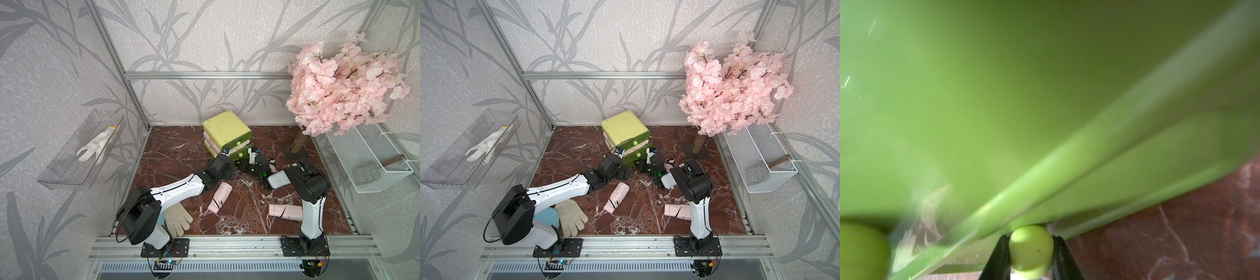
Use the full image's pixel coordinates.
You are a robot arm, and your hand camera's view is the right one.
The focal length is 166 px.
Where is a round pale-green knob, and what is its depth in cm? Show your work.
Location: (1031, 251)
Endpoints: (1009, 252), (1053, 252)
Apparent span = 1053 - 1009 = 44 px
Actual span ≈ 2.1 cm
Depth = focal length · actual span / apparent span = 166 · 2.1 / 44 = 7.9 cm
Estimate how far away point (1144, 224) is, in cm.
9.0
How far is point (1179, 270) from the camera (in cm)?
7.5
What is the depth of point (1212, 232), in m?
0.072
